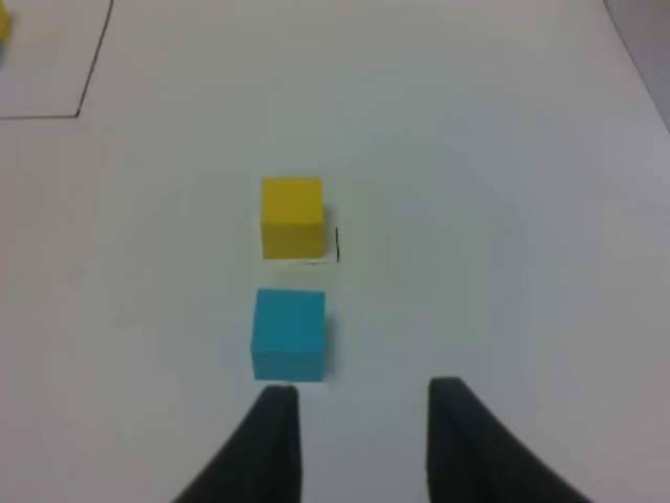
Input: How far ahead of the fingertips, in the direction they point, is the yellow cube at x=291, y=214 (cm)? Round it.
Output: 29
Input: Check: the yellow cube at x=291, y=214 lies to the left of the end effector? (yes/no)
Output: Yes
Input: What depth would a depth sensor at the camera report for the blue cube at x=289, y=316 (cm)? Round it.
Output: 37
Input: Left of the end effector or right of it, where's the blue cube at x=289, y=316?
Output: left
